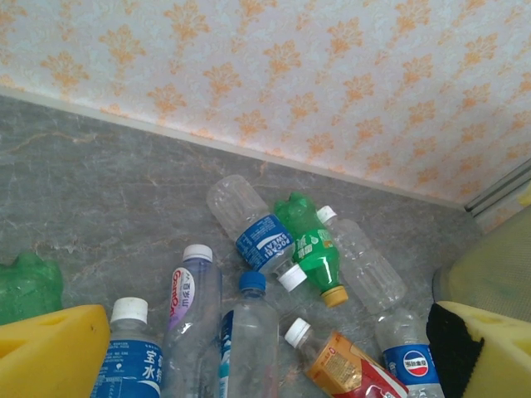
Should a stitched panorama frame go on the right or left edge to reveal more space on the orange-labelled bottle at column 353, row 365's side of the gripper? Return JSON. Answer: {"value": "right"}
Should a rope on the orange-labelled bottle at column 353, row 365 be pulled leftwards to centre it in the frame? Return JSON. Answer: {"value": "yes"}
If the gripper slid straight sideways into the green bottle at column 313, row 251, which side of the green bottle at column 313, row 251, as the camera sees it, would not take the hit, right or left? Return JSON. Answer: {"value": "right"}
